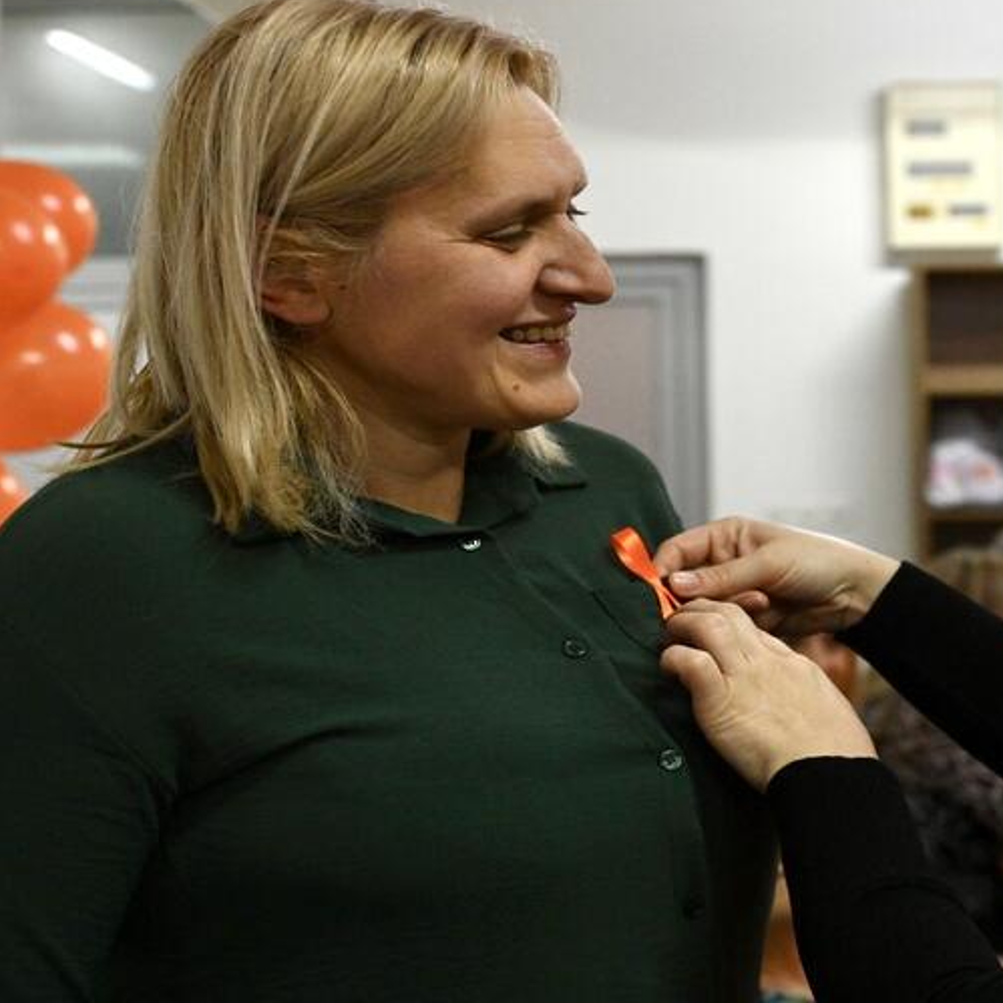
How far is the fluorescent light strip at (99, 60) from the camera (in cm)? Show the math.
Edge pixels: (45, 32), (155, 87)
True size ≈ 37.8 cm
Size in pixels = √((155 − 45)² + (87 − 32)²) = 123 px
Focal length ≈ 1890 px
Depth = focal length × true size ÷ size in pixels = 1890 × 37.8 ÷ 123 = 580.8 cm
